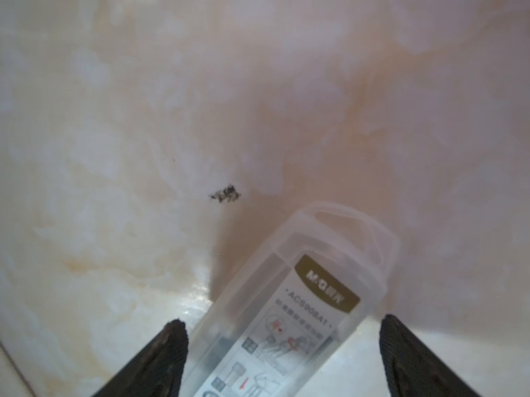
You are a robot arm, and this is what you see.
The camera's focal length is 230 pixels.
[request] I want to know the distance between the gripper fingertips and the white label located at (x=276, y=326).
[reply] Looks like 0.8 cm.
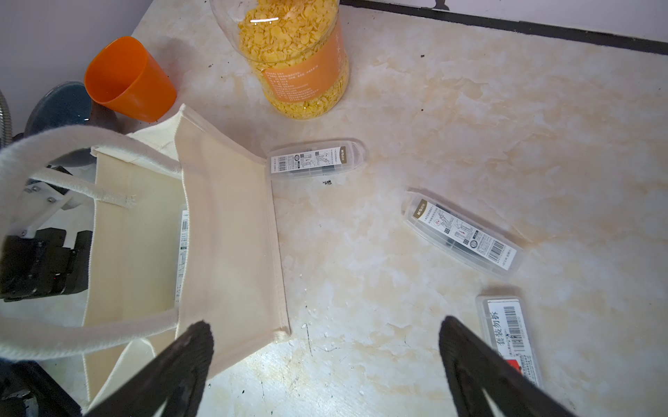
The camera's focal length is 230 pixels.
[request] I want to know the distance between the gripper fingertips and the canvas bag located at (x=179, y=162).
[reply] Looks like 19.7 cm.
